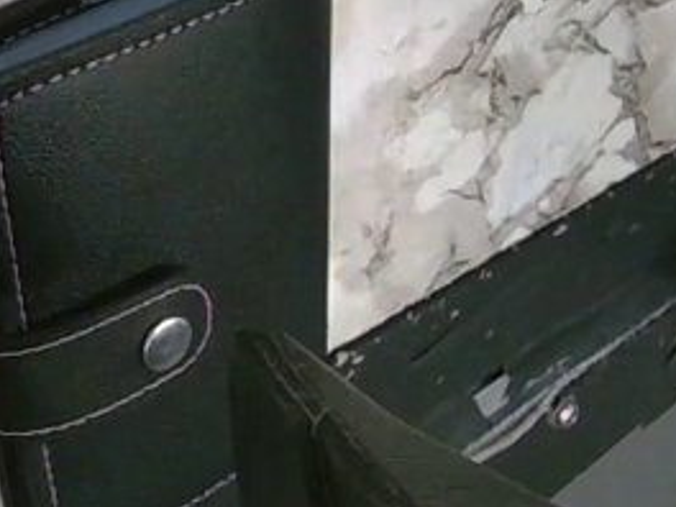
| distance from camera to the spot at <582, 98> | 12.4 inches |
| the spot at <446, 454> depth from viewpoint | 4.1 inches |
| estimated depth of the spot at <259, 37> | 6.9 inches |
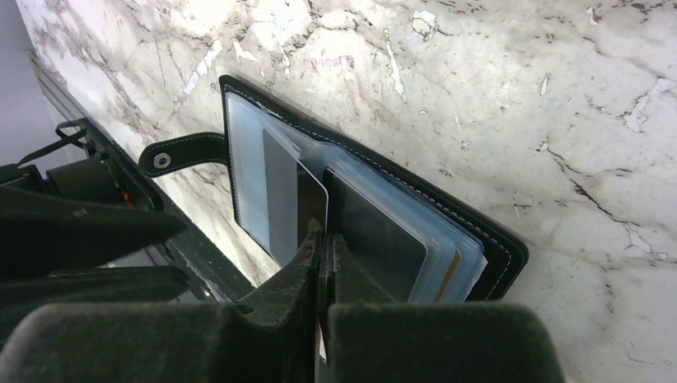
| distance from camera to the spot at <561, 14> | 3.2 inches |
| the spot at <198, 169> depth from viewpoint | 10.3 inches |
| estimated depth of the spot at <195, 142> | 8.0 inches |
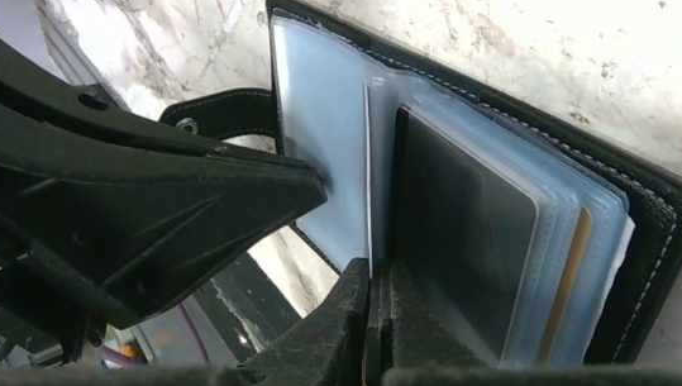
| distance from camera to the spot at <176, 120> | 8.6 inches |
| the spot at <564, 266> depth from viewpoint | 4.4 inches |
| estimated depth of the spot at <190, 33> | 11.4 inches |
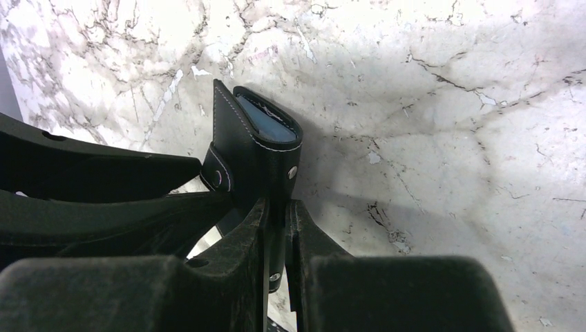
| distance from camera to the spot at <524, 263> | 4.6 inches |
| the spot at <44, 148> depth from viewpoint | 5.1 inches |
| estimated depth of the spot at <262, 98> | 6.3 inches |
